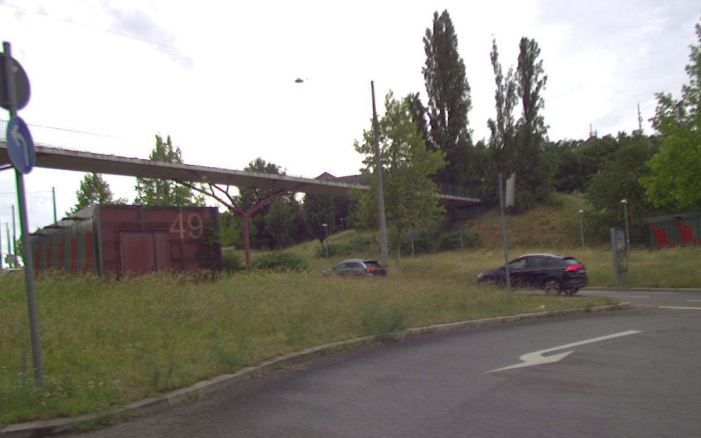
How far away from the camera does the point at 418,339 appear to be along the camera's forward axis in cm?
1123

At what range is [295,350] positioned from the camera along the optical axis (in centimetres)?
944

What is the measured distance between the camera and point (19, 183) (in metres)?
6.59

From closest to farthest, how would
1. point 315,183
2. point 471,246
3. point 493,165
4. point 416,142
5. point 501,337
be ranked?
point 501,337 < point 416,142 < point 315,183 < point 471,246 < point 493,165

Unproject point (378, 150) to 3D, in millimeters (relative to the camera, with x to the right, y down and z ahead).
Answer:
(1702, -3952, 36933)

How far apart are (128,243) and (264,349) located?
42.3 feet

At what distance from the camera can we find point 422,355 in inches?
360

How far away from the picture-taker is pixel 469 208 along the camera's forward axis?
68.1m

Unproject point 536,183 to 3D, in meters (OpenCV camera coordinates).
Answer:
(20.13, -3.72, 66.06)

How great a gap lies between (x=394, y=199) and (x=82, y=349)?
98.0 ft

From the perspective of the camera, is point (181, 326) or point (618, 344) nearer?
point (618, 344)

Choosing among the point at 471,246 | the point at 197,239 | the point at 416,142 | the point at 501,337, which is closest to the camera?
the point at 501,337

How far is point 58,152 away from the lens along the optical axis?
120ft

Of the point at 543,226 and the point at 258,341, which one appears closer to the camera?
the point at 258,341

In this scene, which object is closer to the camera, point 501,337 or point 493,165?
point 501,337

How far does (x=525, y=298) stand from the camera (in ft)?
53.1

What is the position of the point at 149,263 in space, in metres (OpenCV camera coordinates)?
(-6.82, 1.48, 21.07)

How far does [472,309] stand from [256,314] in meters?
5.53

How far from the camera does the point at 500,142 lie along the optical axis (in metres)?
67.5

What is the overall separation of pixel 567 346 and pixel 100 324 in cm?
801

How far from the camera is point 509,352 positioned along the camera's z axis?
9.05 meters

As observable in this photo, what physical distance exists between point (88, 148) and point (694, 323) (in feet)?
115

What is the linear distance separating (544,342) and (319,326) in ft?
13.8
